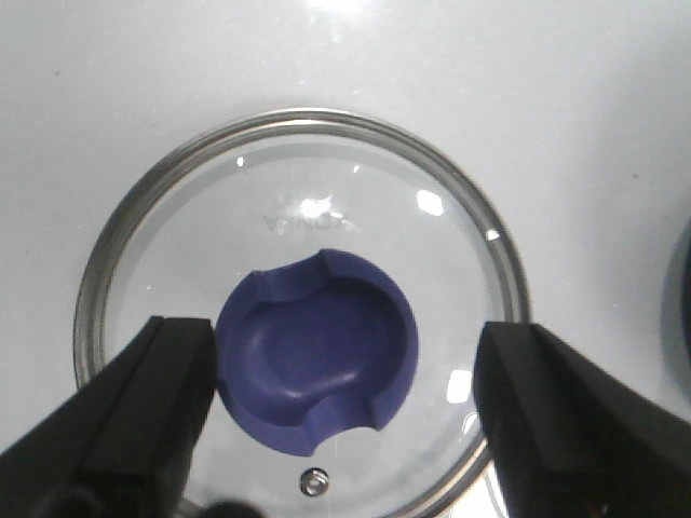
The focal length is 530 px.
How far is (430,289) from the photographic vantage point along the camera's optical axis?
8.52 inches

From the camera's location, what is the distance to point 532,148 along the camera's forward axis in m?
0.222

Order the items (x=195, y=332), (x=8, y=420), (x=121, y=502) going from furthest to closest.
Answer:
1. (x=8, y=420)
2. (x=195, y=332)
3. (x=121, y=502)

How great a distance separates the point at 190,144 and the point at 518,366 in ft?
0.529

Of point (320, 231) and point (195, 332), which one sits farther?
point (320, 231)

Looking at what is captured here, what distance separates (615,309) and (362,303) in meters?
0.124

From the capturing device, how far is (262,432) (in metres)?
0.151

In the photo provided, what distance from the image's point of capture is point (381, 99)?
0.219 meters

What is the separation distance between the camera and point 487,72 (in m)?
0.222

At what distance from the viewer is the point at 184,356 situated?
0.094m

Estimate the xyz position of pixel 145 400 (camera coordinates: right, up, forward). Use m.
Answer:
(-0.031, -0.026, 0.083)

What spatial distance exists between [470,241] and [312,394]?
9.7 cm

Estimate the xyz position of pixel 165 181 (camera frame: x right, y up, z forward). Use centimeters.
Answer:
(-7.2, 2.1, 21.1)

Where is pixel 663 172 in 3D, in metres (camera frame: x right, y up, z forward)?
(0.133, 0.026, 0.225)

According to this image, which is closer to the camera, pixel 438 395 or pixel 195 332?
pixel 195 332

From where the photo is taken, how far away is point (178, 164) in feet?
0.696

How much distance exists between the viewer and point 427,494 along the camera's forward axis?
213 millimetres

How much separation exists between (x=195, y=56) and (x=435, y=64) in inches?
3.85

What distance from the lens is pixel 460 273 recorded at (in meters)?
0.218

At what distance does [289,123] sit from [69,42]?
0.302 ft

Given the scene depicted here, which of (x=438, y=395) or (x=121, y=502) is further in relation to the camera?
(x=438, y=395)

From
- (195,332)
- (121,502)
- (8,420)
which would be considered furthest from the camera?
(8,420)

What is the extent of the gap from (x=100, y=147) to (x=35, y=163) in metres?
0.026
